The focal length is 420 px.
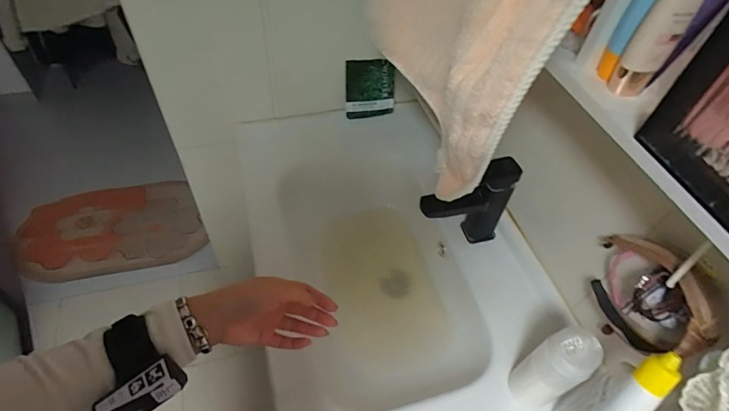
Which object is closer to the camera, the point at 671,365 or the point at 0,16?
the point at 671,365

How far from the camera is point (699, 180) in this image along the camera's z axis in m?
0.339

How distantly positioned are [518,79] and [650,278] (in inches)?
12.27

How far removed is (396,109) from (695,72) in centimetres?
68.0

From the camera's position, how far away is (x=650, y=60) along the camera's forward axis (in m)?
0.395

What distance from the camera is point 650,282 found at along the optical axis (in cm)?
47.7

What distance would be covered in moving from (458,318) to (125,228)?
132.6cm

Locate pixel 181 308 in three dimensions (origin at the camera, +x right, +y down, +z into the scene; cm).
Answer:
(-17.2, 9.7, 39.4)

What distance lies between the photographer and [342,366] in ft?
2.407

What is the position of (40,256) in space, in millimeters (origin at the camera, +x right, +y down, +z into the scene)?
(-1118, 176, 1442)

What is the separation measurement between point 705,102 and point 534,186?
1.257ft

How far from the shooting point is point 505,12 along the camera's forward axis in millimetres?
336

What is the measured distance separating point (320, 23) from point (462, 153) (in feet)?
2.446

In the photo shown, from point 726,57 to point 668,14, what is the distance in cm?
8.3

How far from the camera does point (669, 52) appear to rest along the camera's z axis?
0.391 metres

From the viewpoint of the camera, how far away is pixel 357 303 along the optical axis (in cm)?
83.3

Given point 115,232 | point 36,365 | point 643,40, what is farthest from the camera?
point 115,232

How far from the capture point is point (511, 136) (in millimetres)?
670

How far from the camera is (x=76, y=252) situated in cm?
145.6

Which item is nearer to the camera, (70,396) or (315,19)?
(70,396)

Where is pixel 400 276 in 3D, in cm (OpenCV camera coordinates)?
(7.3, 14.2, 83.8)

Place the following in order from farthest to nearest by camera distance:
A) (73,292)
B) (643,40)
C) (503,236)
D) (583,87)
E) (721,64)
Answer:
(73,292) > (503,236) > (583,87) > (643,40) > (721,64)

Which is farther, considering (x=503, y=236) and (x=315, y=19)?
(x=315, y=19)
